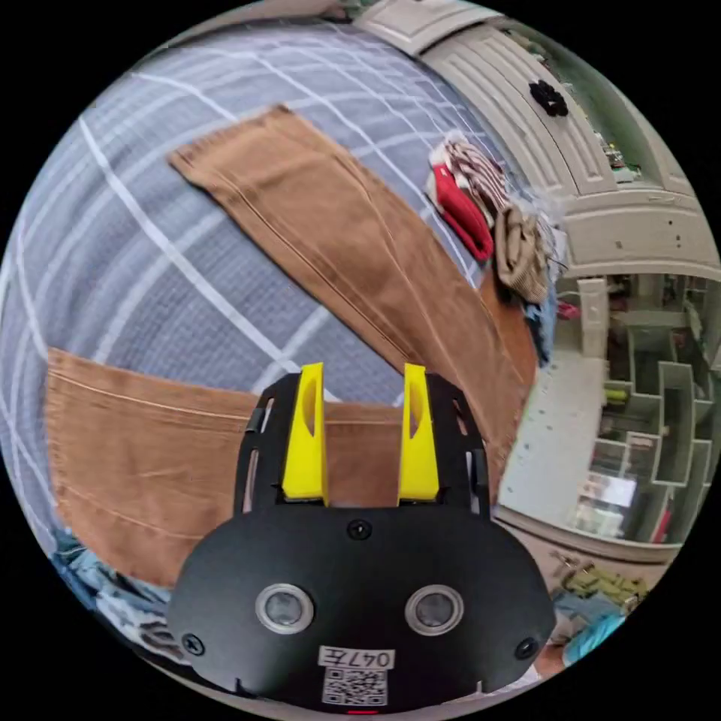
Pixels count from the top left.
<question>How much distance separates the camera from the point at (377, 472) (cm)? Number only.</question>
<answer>57.5</answer>
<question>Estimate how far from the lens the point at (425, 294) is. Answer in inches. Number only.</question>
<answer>28.0</answer>
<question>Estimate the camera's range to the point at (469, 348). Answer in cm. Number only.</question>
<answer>88.8</answer>
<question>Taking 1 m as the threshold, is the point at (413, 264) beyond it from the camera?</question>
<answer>No.</answer>
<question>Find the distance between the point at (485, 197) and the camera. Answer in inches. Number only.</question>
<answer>28.5</answer>
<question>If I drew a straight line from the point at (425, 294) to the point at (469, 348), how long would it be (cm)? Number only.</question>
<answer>36.0</answer>
